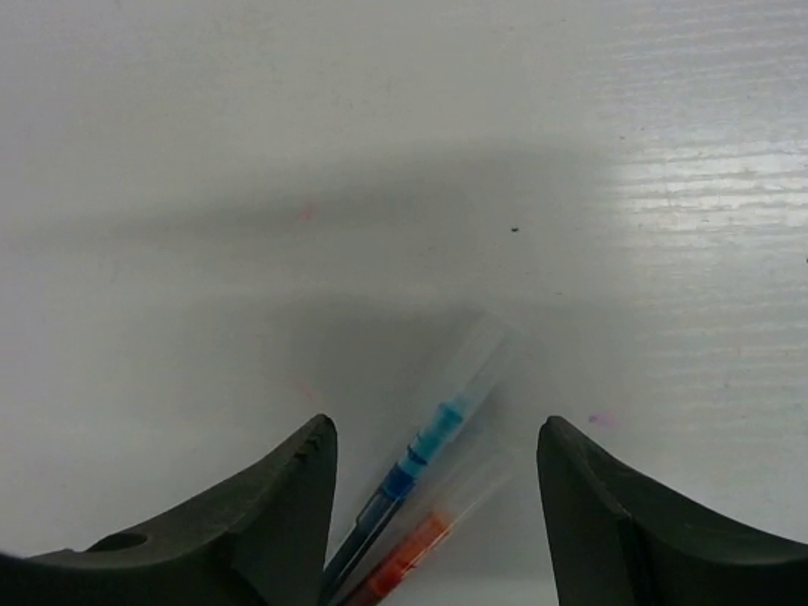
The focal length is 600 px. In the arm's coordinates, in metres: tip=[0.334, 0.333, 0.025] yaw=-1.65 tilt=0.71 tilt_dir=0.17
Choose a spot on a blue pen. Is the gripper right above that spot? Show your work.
Blue pen: at (453, 415)
Where the gripper would land: (464, 393)
Offset right in the image ≈ -0.003 m
Offset up in the image ≈ -0.007 m
Image right, in the arm's axes = (cos(yaw), sin(yaw)) = (cos(-1.65), sin(-1.65)) = (-0.079, -0.997)
Image up, in the arm's axes = (-sin(yaw), cos(yaw)) = (0.997, -0.079)
Move = offset right * image right + offset up * image up = -0.003 * (-0.079, -0.997) + (-0.007) * (0.997, -0.079) = (-0.007, 0.004) m
Goal = tip + move = (0.334, 0.333) + (-0.007, 0.004) = (0.327, 0.337) m
Distance to move = sqrt((-0.007)^2 + 0.004^2) = 0.008 m
Lined up (within 0.02 m)? 0.008 < 0.02, so yes
